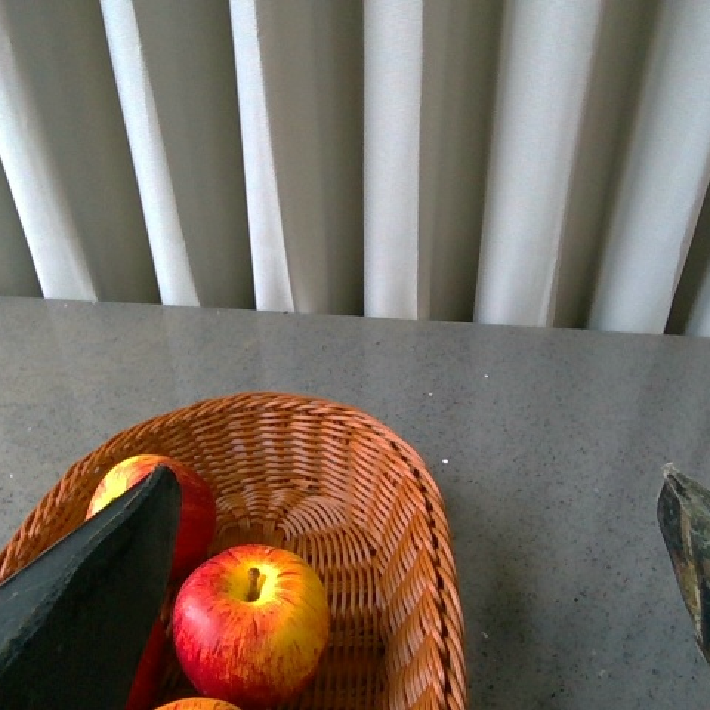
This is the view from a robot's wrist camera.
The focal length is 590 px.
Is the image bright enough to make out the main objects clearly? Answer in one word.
Yes

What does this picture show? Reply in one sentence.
Red and yellow apples sit in a brown woven basket on a speckled grey surface in front of a pale curtain, with dark gripper fingers at the edges.

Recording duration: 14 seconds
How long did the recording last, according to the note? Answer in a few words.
14 seconds

Tell me the horizontal and vertical moves to align the end effector with the red apple at x=250, y=621. Answer in cm. Roughly is fine. Reply in plain English.
Slide 6 cm left and 16 cm down.

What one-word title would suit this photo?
Apples

if the hand moves 17 cm straight ahead, does it still fall short of the red apple at x=250, y=621
no

